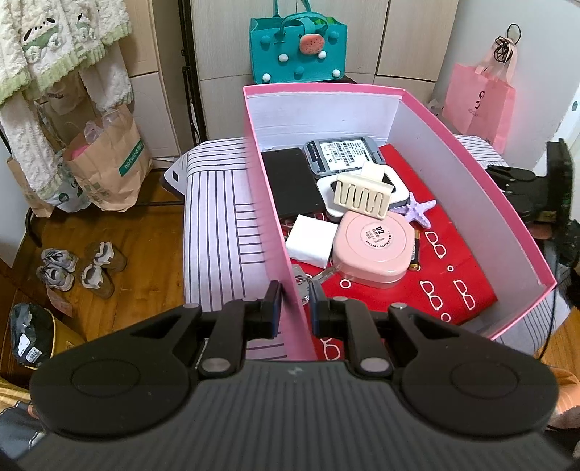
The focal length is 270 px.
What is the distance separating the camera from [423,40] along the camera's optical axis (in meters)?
0.862

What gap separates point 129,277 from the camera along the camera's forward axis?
3.029ft

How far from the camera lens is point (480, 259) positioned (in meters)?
0.226

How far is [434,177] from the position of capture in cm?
28.2

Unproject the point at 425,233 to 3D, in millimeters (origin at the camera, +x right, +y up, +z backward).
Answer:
(138, -10, -258)

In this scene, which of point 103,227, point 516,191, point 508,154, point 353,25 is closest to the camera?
point 516,191

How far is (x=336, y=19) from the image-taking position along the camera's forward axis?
0.769m

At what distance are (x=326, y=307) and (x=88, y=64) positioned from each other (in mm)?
955

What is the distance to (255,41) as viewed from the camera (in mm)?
641

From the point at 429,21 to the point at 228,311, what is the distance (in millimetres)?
1272

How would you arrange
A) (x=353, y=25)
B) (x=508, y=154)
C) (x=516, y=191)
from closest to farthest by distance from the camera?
(x=516, y=191)
(x=508, y=154)
(x=353, y=25)

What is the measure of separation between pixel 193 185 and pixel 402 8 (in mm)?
1057

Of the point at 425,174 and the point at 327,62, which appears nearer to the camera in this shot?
the point at 425,174

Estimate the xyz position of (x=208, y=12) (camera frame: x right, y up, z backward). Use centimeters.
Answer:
(-28.0, 70.2, -66.3)

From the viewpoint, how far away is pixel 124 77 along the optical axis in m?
0.802

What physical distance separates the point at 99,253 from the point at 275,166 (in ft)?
3.332

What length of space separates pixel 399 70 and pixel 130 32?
1084 mm

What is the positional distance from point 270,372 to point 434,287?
0.214 m

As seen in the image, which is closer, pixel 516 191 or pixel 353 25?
pixel 516 191

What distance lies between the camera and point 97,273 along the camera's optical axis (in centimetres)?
85.3

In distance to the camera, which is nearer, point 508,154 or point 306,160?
point 306,160

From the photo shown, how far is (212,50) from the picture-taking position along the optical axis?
0.779 m

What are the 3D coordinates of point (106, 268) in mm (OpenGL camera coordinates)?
(-765, -185, -907)
